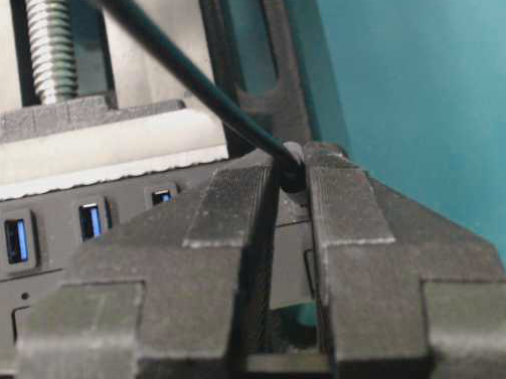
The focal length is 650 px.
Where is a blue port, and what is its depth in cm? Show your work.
Location: (15, 227)
Endpoints: (14, 221), (19, 263)
Span in the image = sqrt((19 - 14)^2 + (263 - 221)^2) = 42 px
True span: about 1.2 cm
Distance from the camera = focal length * true span / span in the image = 650 * 1.2 / 42 = 18.6 cm
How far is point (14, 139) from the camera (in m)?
0.20
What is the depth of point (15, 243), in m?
0.19
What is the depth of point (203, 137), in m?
0.20
